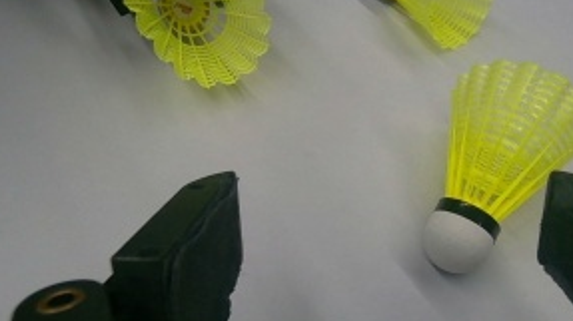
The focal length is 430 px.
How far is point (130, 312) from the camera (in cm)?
6.4
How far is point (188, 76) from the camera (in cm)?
20.4
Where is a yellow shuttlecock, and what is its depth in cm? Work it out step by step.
Location: (526, 120)
Edge pixels: (435, 208), (557, 74)
Size in pixels = √((557 − 435)² + (208 − 74)²) = 181 px
Real size ≈ 6.9 cm
Depth = focal length × real size ÷ size in pixels = 430 × 6.9 ÷ 181 = 16.4 cm
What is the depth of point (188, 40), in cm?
21.3
